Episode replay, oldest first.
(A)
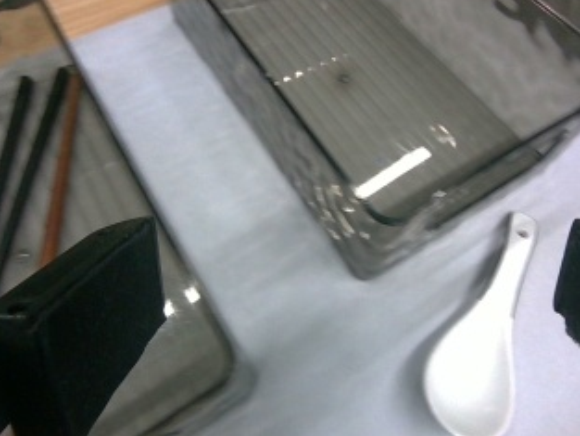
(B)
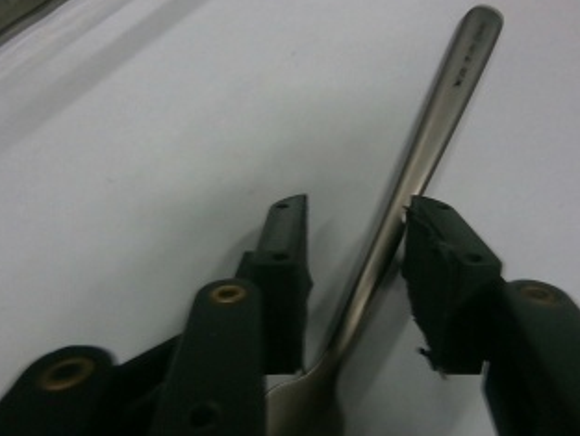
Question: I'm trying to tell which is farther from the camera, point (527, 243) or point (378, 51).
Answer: My answer is point (378, 51).

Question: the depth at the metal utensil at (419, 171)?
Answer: It's roughly 11.7 centimetres from the lens.

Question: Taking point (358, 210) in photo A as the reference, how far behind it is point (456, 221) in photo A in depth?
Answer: About 5.6 centimetres.

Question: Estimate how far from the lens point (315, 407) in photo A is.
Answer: 19.2 centimetres, roughly.

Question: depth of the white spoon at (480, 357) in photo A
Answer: Estimated at 19.4 centimetres.

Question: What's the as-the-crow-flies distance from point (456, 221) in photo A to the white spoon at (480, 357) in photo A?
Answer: Best guess: 7.1 centimetres.

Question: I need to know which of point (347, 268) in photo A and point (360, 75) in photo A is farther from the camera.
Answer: Point (360, 75) in photo A.

